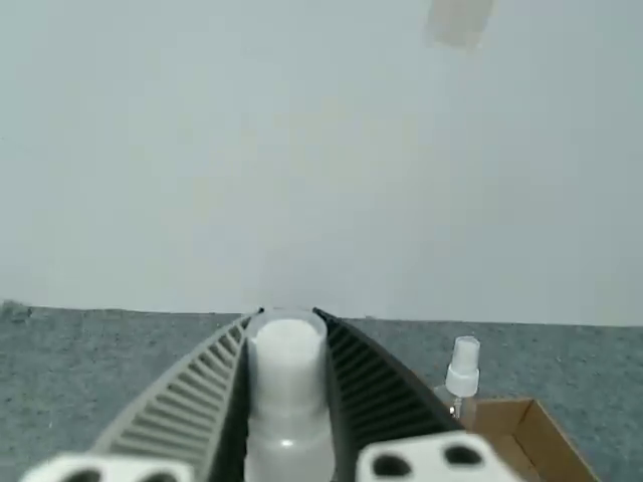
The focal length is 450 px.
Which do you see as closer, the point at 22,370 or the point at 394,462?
the point at 394,462

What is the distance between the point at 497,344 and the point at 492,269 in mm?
109

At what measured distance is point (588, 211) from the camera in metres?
0.628

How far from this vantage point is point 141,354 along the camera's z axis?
526 mm

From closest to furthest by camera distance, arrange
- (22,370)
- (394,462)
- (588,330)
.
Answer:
(394,462) → (22,370) → (588,330)

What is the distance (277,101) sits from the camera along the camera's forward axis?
0.520 metres

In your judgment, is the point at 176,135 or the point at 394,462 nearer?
the point at 394,462

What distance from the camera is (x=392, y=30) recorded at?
0.504m

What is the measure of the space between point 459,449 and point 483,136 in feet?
1.812

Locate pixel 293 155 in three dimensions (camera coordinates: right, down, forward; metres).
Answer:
(-0.033, -0.110, 0.551)

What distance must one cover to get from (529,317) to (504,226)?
0.176 meters

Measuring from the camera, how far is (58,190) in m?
0.553

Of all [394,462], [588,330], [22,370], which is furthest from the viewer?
[588,330]

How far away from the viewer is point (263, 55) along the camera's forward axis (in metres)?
0.509

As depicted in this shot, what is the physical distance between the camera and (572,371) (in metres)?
0.597

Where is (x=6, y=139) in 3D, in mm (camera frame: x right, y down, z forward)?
(-363, -123, 524)

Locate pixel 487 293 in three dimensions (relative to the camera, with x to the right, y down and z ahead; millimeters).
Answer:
(254, 73, 691)

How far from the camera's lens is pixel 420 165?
577 millimetres

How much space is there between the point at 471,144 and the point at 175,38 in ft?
1.209

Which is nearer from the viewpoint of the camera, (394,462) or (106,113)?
(394,462)

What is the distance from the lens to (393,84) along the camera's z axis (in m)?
0.526

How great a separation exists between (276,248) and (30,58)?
1.153 ft

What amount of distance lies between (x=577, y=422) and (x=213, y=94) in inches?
22.07
